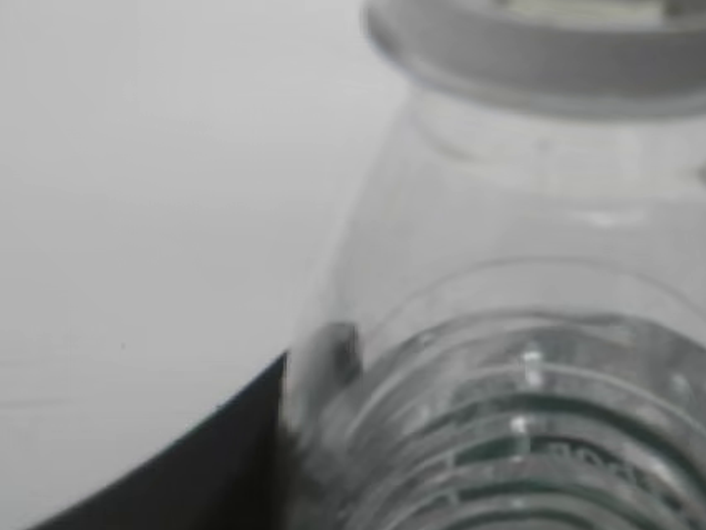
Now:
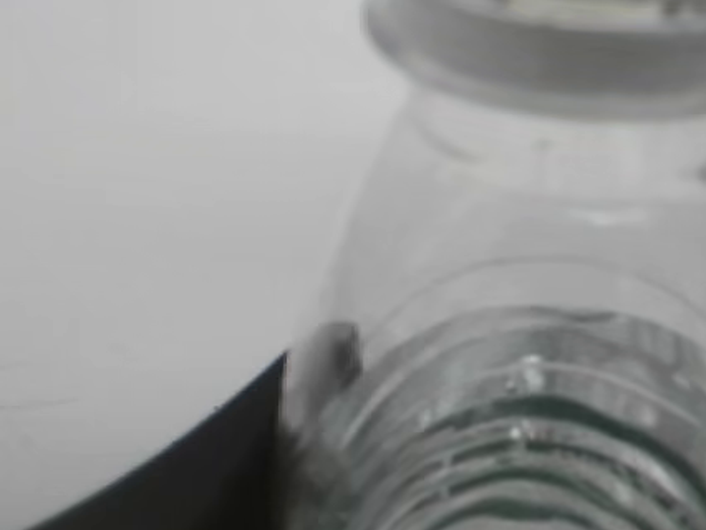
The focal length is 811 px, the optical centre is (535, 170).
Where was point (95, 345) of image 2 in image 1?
[93, 342]
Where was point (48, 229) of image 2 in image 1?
[48, 226]
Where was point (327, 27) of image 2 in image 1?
[328, 27]
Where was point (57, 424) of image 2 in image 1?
[54, 421]
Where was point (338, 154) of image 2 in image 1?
[339, 153]
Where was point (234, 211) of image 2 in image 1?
[234, 209]
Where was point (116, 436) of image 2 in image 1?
[114, 433]
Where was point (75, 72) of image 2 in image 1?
[76, 70]
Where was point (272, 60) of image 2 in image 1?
[273, 59]
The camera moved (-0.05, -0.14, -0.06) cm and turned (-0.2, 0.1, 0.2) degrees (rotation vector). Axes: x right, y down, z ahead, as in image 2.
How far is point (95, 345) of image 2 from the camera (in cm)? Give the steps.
Match in image 1: (93, 342)
Lens distortion: small
Without the rotation = (93, 342) rotated by (0.2, -0.1, -0.2) degrees = (92, 341)
Parallax in y = 341 - 345 = -4 px, too small to triangulate
Depth by eye: about 24.2 cm
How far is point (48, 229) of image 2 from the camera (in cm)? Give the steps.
Match in image 1: (48, 226)
Lens distortion: small
Without the rotation = (48, 226) rotated by (0.2, -0.1, -0.2) degrees = (46, 225)
Parallax in y = 225 - 229 = -4 px, too small to triangulate
Depth by eye: about 29.2 cm
